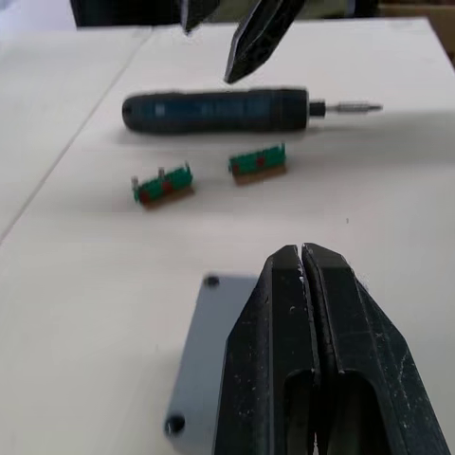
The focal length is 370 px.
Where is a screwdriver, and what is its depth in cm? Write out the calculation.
Pixel: (262, 109)
Endpoints: (122, 115), (381, 106)
Size in the image = sqrt((381 - 122)^2 + (115 - 106)^2) = 259 px
Real size: about 24.2 cm
Depth = focal length * real size / size in the image = 370 * 24.2 / 259 = 34.6 cm
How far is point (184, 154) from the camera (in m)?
0.338
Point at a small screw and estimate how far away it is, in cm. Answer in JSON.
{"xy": [211, 282], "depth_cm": 17.7}
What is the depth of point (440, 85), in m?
0.374
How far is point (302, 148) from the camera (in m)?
0.328
